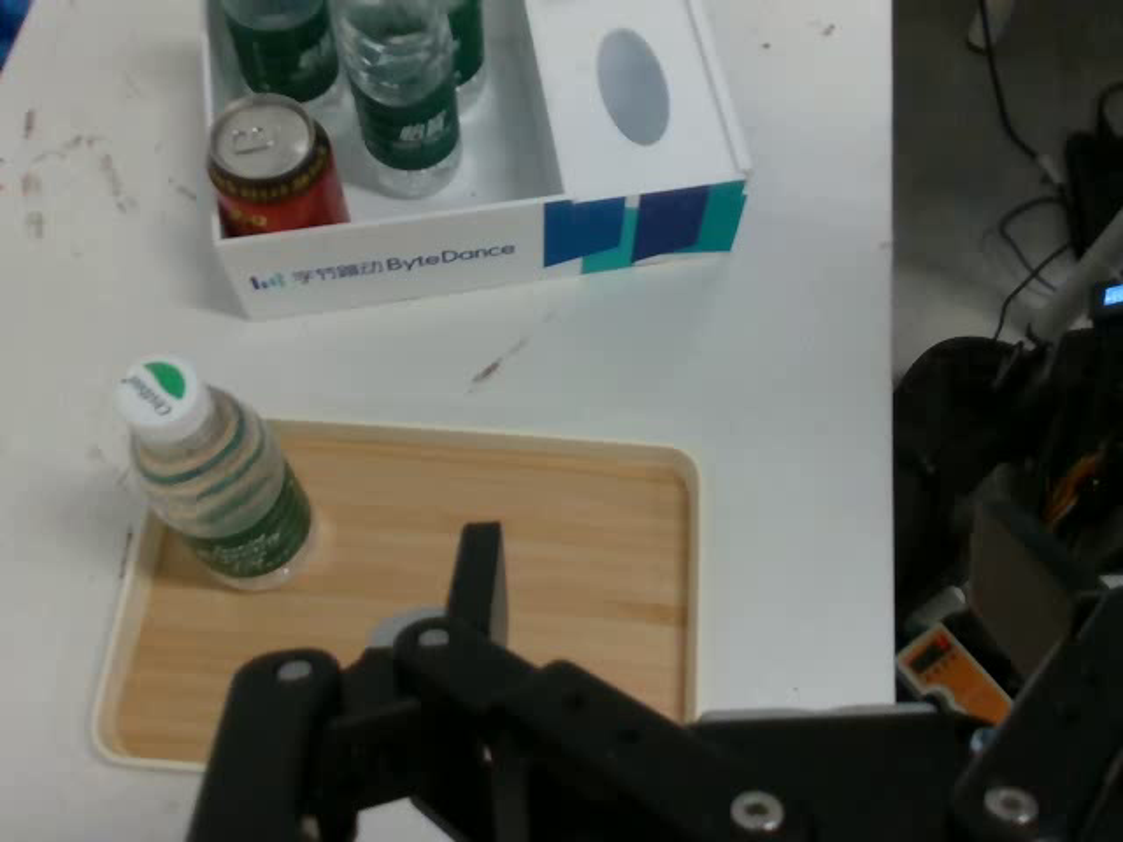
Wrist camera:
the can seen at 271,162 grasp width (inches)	2.4
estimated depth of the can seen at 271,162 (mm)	545
